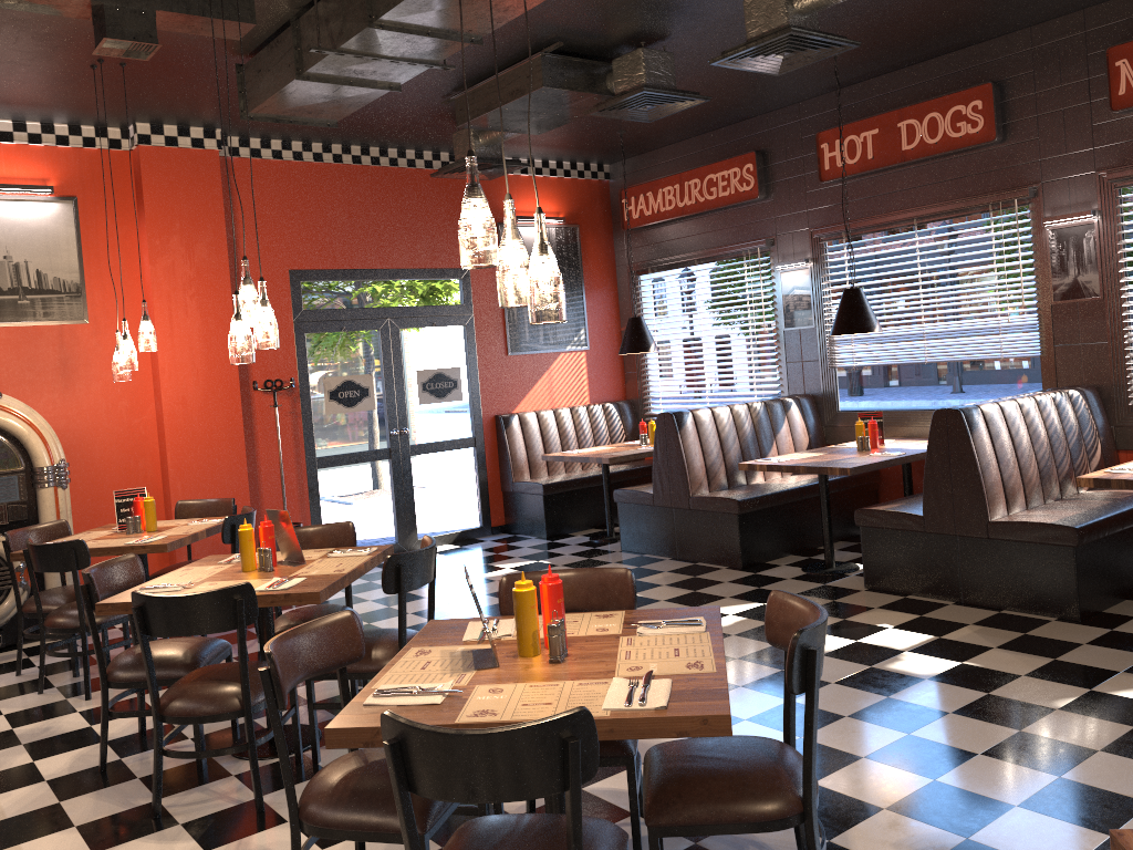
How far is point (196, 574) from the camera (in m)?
4.464
